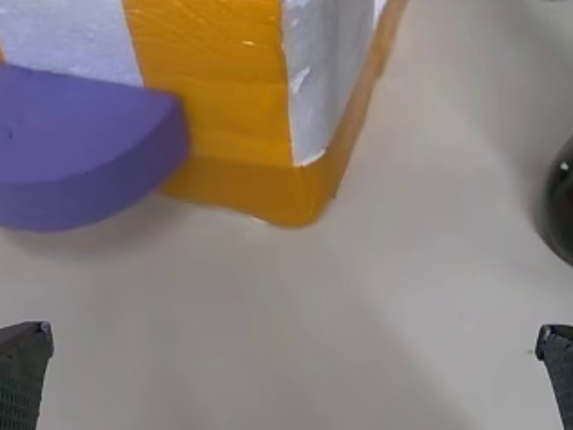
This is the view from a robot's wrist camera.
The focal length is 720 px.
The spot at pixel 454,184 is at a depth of 27.7 centimeters.
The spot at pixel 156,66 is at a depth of 22.2 centimeters.
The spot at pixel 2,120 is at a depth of 23.3 centimeters.
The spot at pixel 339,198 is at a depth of 27.5 centimeters.
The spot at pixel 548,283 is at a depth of 25.1 centimeters.
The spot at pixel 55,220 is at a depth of 23.1 centimeters.
